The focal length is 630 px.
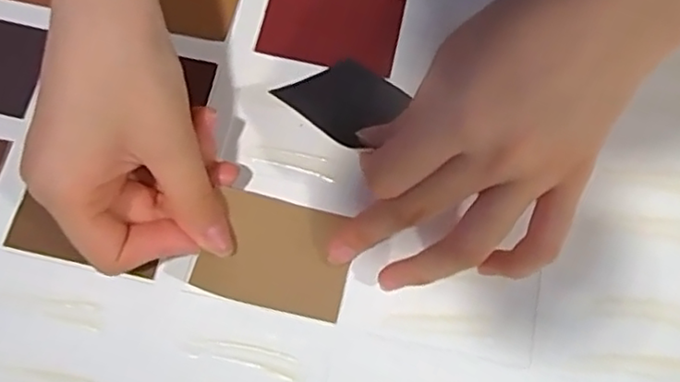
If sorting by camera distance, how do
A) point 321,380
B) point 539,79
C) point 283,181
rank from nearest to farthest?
point 539,79 < point 321,380 < point 283,181

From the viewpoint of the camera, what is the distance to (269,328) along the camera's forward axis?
27.1 centimetres

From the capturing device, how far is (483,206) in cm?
23.9

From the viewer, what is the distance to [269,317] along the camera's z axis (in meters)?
0.273

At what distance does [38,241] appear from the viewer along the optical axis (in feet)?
0.928

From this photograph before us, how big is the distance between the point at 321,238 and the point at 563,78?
0.403 ft

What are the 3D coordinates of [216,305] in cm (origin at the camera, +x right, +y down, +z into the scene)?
(-5.4, 5.0, 27.4)

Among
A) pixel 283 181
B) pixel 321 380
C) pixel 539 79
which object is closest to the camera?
pixel 539 79

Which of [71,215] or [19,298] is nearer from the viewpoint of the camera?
[71,215]

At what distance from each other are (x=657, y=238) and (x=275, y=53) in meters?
0.196

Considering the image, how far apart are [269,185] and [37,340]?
118 millimetres

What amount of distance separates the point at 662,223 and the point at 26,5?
324mm

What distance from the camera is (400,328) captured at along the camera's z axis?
0.271 metres

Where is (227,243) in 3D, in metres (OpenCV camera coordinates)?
(-0.049, 0.023, 0.273)

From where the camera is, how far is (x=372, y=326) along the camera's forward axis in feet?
0.890

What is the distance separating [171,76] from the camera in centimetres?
24.4

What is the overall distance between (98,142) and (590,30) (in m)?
0.180

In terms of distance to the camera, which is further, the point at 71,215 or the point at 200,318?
the point at 200,318

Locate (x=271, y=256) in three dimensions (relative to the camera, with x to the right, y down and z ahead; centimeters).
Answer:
(-3.1, 3.0, 28.3)

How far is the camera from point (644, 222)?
281 mm

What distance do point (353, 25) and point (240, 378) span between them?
17.6cm

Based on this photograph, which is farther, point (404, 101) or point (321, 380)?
point (404, 101)

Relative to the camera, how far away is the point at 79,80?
233mm
